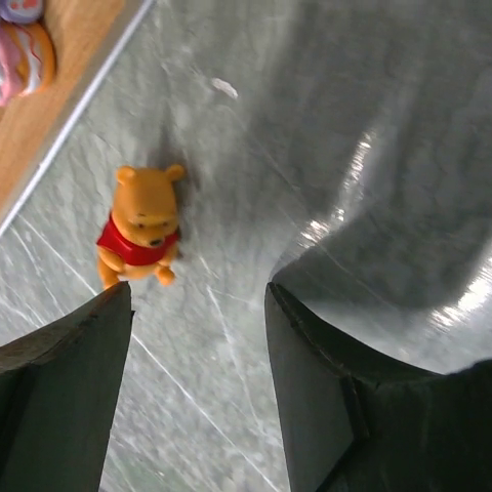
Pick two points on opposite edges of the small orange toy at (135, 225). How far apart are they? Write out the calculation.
Real size ~ 2.6 cm
Edges: (106, 223), (176, 229)
Size in pixels = sqrt((176 - 106)**2 + (229 - 223)**2) = 70 px
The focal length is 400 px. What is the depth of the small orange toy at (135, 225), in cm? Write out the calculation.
Distance from the camera = focal length * real size / size in pixels = 400 * 2.6 / 70 = 14.9 cm
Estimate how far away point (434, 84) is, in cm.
8.9
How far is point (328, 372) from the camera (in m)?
0.069
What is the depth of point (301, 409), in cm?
8.6
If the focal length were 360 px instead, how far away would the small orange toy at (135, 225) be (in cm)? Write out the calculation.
Distance from the camera = focal length * real size / size in pixels = 360 * 2.6 / 70 = 13.4 cm
